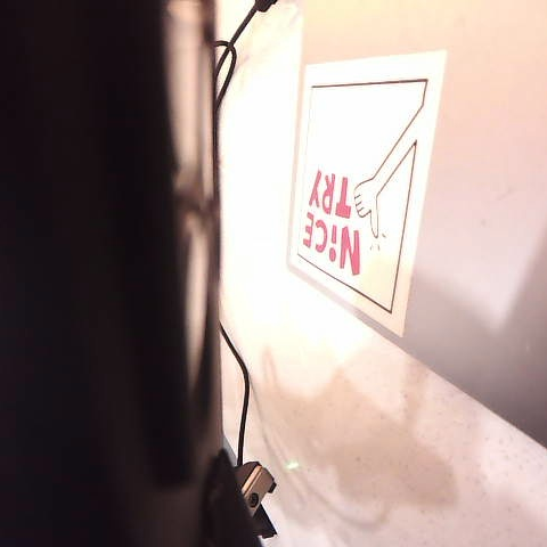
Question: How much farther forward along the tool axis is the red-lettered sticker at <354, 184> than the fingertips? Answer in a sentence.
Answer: Depth-wise, along the approach, the red-lettered sticker at <354, 184> lies in front of the fingers by 4.9 in.

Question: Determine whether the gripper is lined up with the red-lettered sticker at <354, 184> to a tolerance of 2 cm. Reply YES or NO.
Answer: NO.

